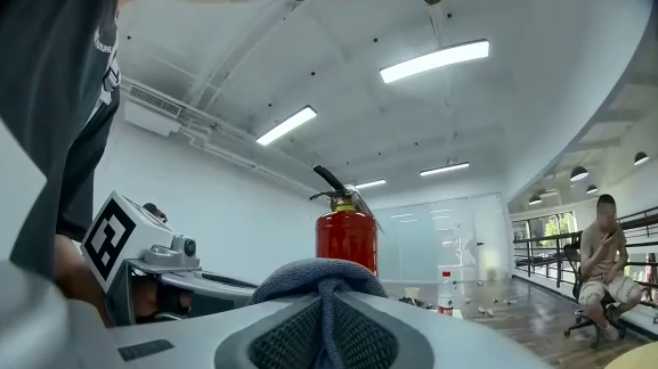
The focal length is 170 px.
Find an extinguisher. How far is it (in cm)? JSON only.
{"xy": [347, 242], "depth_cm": 30.2}
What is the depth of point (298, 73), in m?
2.37
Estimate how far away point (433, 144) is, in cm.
404.9
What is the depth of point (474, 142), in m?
3.60
